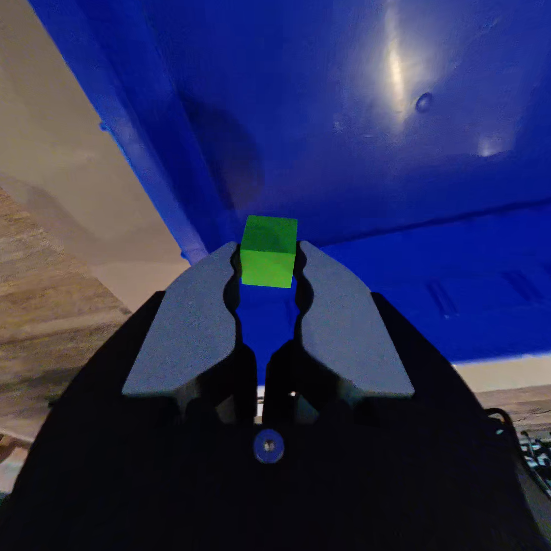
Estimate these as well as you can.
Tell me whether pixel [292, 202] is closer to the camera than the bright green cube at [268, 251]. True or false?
false
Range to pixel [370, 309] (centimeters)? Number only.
8.9
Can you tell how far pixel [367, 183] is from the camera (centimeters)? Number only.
18.0
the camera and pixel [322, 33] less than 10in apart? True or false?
true
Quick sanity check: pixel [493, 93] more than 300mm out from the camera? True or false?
false
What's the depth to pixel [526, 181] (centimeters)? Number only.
18.3
